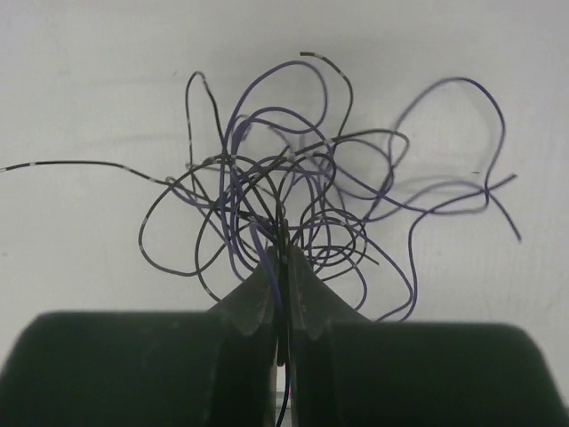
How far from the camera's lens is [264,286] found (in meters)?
0.098

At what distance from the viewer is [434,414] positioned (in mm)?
27

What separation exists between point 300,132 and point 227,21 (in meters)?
0.092

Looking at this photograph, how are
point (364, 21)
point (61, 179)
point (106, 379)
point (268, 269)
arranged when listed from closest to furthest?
1. point (106, 379)
2. point (268, 269)
3. point (364, 21)
4. point (61, 179)

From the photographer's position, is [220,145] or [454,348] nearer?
[454,348]

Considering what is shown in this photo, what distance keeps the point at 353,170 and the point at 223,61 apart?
11.9 centimetres

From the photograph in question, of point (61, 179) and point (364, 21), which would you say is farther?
point (61, 179)

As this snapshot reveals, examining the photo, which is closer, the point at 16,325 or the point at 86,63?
the point at 86,63

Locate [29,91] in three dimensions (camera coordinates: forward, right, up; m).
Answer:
(0.268, -0.200, 0.093)

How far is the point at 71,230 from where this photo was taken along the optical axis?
0.289 meters

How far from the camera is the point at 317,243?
255 millimetres

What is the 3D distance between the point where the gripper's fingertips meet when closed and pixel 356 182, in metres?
0.111

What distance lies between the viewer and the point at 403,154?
233 mm

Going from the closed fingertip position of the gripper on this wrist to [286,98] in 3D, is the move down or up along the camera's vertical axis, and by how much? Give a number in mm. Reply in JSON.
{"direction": "up", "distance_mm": 96}

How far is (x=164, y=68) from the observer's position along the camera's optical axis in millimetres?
252

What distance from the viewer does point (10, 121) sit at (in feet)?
0.900

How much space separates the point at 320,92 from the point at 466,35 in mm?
97

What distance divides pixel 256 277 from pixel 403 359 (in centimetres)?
7.8

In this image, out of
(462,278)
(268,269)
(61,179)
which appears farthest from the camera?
(61,179)

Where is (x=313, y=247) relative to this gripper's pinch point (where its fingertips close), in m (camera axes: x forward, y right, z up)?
(0.107, 0.020, -0.008)

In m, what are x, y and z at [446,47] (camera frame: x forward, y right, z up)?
(0.221, 0.101, 0.105)

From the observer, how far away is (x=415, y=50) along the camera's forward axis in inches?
8.81

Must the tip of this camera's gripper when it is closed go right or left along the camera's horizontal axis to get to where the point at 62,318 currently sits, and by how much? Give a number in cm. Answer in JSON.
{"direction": "left", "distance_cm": 2.1}

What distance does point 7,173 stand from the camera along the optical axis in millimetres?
284

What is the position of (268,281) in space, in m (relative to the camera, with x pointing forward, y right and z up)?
(0.102, -0.005, -0.020)

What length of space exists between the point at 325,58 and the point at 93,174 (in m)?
0.199

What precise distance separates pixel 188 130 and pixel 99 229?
4.55 inches
